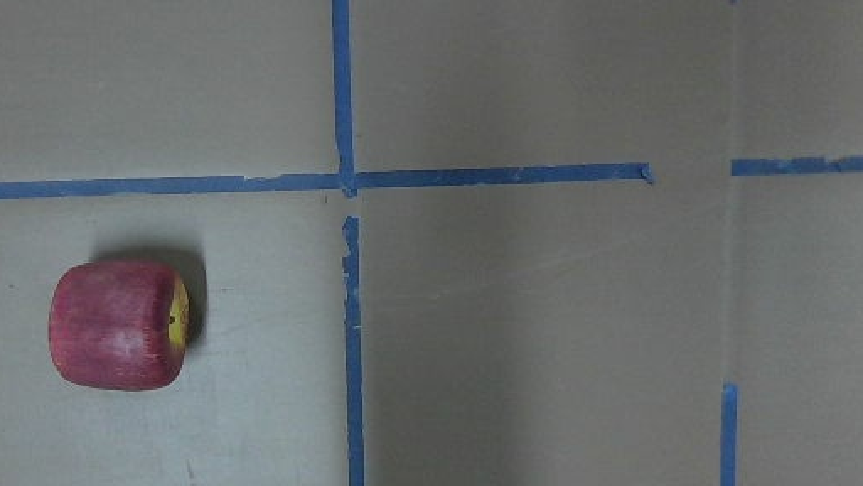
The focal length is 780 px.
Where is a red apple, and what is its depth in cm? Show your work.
Location: (120, 326)
Endpoints: (48, 325), (189, 325)
Apparent size = 189 - 48 = 141 px
Actual size ≈ 7.7 cm
Depth = focal length × actual size / apparent size = 780 × 7.7 / 141 = 42.6 cm
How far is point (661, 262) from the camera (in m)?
0.485
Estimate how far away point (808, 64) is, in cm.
47.2
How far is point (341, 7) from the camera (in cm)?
46.2
